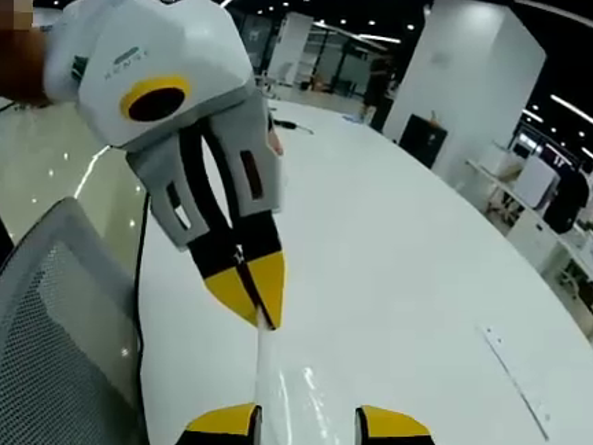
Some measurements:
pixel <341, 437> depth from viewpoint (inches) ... 10.1
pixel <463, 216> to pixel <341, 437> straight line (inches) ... 36.6
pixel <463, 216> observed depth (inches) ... 37.1
